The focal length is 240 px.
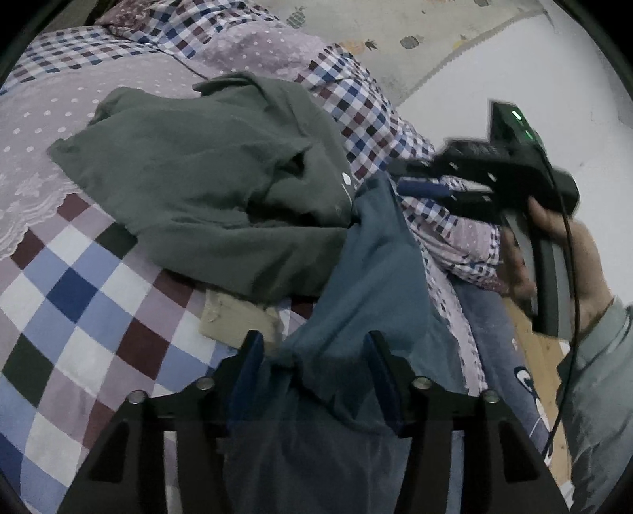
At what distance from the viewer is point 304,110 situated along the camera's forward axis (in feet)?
0.697

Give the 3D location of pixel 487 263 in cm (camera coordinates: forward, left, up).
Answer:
(79.1, -70.5, 4.3)

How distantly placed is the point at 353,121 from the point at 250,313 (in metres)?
0.529

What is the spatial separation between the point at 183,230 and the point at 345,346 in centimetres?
11.6

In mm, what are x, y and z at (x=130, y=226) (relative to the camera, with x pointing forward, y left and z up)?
(107, 102, 27)

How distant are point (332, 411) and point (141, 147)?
0.215 metres

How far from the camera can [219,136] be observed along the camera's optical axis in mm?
124

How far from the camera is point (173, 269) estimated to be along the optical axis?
0.381 feet

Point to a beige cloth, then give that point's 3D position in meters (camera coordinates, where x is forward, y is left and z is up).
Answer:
(237, 320), at (0.140, 0.045, -0.028)

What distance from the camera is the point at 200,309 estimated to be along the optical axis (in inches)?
5.24

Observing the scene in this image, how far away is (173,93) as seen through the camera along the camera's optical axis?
0.768 ft

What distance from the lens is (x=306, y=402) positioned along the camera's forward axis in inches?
5.53

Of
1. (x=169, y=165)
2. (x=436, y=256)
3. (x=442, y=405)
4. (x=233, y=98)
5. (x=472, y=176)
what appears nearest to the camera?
(x=442, y=405)

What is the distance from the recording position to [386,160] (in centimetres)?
57.0

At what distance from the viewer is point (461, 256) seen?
774 mm

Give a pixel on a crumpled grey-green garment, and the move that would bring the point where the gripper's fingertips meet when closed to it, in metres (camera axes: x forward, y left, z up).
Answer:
(205,178), offset (-0.011, 0.059, 0.088)

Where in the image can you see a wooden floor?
(534, 356)

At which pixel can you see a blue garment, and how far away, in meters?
(376,277), 0.161 meters

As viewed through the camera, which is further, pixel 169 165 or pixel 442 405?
pixel 169 165

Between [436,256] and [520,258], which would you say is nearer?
[520,258]

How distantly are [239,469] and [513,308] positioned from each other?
53.96 inches
